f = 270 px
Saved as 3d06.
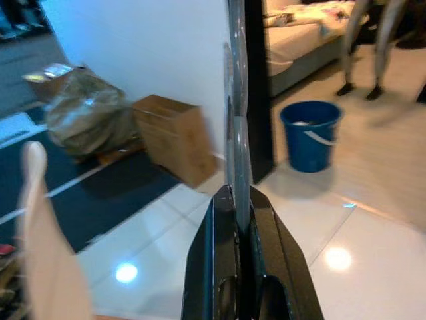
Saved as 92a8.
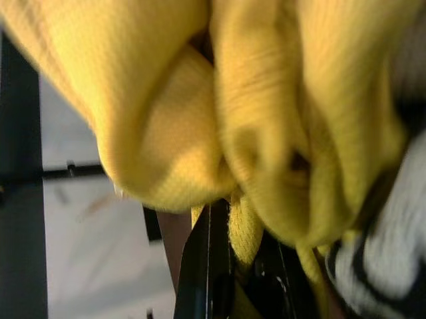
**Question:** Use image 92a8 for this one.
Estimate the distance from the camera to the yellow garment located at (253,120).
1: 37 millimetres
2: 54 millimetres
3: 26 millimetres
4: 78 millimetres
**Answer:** 2

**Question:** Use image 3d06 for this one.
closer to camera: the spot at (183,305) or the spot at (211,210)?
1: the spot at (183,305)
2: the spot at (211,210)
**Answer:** 1

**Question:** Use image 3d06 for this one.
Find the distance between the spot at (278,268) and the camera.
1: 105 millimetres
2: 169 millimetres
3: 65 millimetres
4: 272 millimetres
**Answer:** 3

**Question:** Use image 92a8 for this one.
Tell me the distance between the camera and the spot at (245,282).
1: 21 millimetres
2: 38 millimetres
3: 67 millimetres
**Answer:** 3

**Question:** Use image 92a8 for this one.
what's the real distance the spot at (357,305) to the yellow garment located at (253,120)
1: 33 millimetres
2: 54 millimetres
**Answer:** 2

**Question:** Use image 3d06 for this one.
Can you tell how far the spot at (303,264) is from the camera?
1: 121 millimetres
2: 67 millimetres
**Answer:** 2

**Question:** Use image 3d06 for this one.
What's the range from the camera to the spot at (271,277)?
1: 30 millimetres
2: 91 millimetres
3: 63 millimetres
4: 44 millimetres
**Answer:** 3

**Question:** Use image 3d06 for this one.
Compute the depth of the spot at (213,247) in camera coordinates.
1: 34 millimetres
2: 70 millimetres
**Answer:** 2

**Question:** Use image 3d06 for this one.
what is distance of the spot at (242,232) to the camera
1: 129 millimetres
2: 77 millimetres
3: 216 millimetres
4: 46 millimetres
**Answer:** 2

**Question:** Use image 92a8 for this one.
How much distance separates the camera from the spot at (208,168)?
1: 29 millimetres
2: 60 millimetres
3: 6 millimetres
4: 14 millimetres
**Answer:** 2

